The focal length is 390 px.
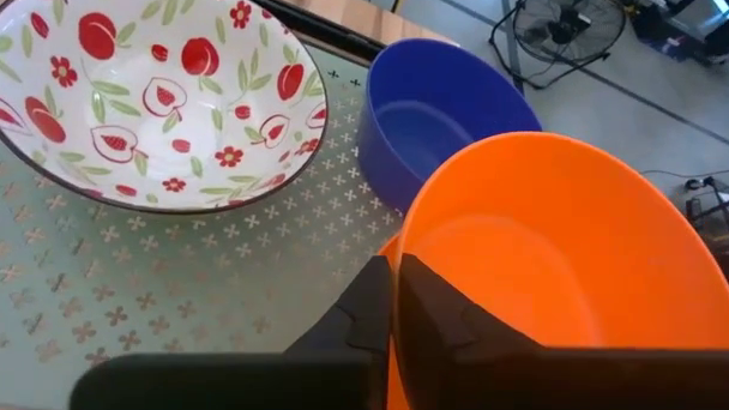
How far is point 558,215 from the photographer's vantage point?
0.155m

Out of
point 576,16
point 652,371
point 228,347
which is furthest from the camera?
point 576,16

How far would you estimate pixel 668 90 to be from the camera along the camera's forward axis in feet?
9.522

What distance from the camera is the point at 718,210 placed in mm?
2310

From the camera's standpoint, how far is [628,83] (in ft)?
8.888

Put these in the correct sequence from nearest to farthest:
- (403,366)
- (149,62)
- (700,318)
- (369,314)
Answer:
1. (369,314)
2. (403,366)
3. (700,318)
4. (149,62)

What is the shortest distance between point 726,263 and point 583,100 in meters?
1.149

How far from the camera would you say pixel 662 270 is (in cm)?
14.2

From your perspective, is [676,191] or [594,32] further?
[676,191]

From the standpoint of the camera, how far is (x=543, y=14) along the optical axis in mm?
2130

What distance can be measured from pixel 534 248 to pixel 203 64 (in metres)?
0.191

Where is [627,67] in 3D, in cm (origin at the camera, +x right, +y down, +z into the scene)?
(189.9, -99.1, 281.6)

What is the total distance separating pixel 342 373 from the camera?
3.5 cm

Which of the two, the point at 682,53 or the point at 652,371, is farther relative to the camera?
the point at 682,53

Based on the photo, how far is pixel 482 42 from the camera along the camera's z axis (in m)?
2.302

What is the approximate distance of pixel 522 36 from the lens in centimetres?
224.6

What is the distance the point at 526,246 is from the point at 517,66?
2425 millimetres

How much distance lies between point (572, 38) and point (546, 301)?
2.425 metres

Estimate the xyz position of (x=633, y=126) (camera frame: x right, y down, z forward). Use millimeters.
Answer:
(1696, -495, 2460)

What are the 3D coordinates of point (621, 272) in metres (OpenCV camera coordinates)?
(0.099, 0.026, 0.151)

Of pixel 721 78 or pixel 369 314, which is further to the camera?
pixel 721 78

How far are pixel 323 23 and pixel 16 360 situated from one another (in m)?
0.465
